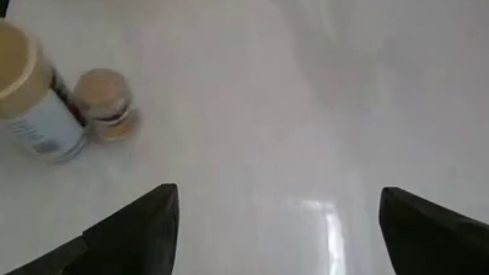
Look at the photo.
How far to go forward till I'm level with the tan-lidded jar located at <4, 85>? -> around 12.6 centimetres
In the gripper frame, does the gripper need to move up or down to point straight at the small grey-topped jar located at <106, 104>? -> down
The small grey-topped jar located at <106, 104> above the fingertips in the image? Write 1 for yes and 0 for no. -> 1
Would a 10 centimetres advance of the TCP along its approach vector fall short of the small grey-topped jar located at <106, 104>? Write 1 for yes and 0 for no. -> 1
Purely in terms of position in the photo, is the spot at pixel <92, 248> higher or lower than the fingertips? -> lower
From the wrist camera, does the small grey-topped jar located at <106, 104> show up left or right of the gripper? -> left
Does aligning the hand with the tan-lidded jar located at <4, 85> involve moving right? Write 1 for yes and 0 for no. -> 0
